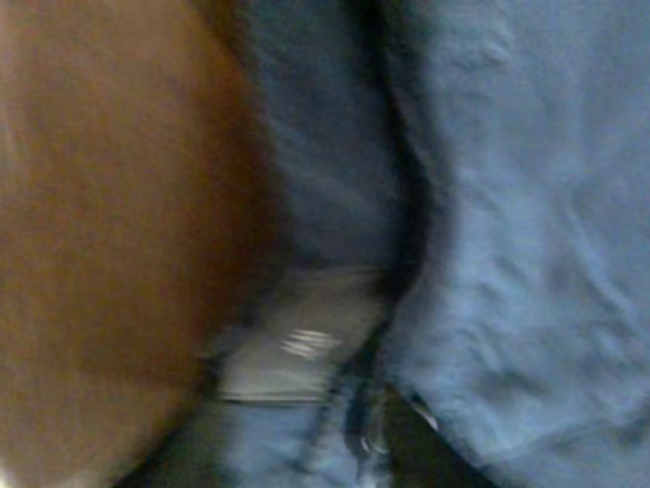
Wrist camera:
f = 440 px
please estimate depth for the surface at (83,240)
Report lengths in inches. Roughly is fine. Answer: about 3 inches
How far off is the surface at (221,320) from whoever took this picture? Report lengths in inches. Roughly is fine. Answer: about 4 inches
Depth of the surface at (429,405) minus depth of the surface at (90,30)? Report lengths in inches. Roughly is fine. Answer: about 3 inches
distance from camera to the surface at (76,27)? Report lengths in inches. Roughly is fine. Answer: about 3 inches
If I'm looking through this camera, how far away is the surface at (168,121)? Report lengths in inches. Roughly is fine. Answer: about 3 inches
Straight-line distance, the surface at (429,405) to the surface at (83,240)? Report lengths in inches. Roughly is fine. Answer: about 4 inches
